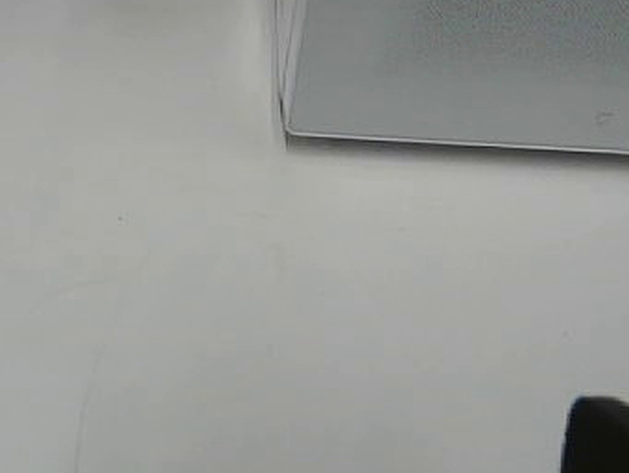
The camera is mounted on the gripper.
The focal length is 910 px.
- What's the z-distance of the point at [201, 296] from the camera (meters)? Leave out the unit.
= 0.453
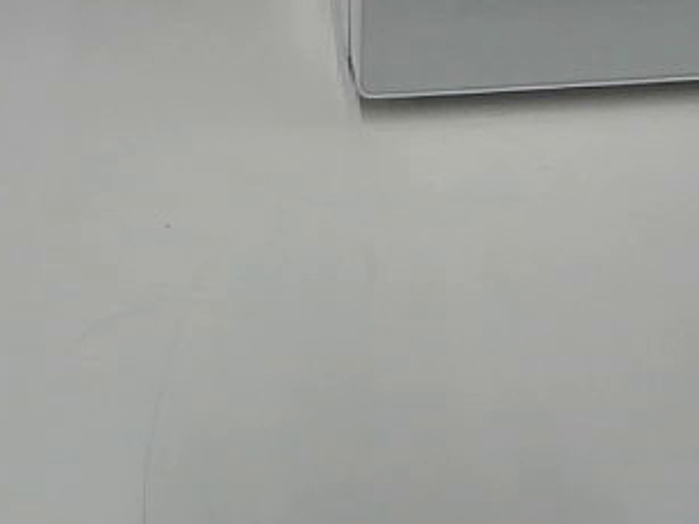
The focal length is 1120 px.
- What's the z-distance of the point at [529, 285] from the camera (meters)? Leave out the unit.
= 0.468
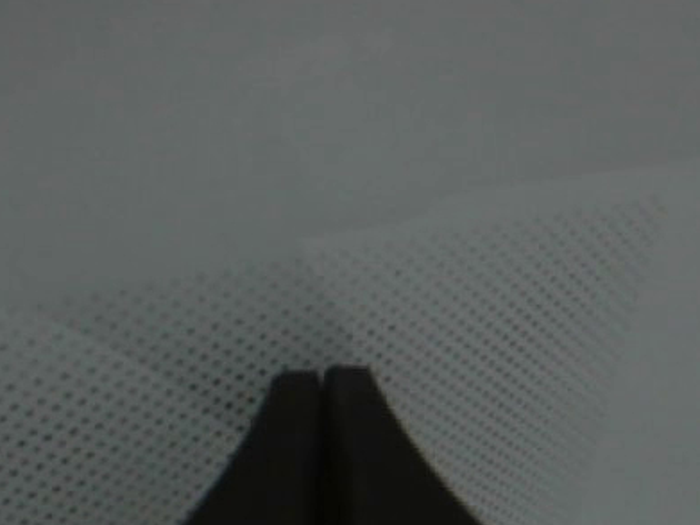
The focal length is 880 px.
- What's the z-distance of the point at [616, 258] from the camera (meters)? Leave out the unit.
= 0.144
